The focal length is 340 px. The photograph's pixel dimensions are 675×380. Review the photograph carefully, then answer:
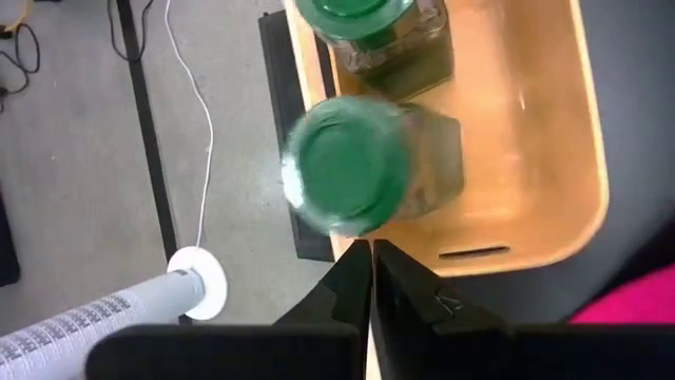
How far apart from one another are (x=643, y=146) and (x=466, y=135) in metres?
0.084

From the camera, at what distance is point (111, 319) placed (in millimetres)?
975

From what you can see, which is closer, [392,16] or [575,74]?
[392,16]

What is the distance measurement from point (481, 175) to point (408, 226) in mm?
50

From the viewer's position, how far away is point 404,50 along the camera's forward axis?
12.8cm

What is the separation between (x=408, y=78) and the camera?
0.161m

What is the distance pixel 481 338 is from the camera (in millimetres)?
42

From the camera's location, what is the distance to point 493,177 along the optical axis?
189mm

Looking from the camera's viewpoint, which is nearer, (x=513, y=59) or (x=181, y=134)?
(x=513, y=59)

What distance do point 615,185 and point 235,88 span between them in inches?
48.02

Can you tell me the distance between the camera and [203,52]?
1.252 metres

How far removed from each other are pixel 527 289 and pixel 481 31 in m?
0.146

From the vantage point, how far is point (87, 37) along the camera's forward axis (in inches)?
57.16

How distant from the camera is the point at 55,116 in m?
1.576

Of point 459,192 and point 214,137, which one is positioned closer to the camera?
point 459,192

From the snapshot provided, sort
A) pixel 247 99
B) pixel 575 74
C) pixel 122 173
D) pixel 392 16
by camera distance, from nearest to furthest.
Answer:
pixel 392 16 < pixel 575 74 < pixel 247 99 < pixel 122 173

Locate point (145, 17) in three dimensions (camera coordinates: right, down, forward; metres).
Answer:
(-0.771, -0.692, 1.333)

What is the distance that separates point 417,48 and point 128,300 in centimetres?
121.7

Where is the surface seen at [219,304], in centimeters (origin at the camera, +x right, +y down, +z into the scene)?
(-46.3, 42.6, 130.5)

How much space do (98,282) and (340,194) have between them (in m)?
1.919

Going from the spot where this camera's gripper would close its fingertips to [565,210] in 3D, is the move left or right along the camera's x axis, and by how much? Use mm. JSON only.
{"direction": "right", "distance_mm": 86}

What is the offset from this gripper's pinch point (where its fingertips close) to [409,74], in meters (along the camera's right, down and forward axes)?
(0.021, -0.073, 0.046)

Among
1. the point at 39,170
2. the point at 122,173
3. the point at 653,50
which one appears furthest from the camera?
the point at 39,170

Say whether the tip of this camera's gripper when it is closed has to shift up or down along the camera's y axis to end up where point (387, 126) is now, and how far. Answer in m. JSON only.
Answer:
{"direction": "up", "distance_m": 0.038}

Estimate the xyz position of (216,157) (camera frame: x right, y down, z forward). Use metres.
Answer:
(-0.462, -0.132, 1.274)

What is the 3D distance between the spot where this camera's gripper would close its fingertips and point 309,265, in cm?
109.9

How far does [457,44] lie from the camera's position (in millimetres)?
188
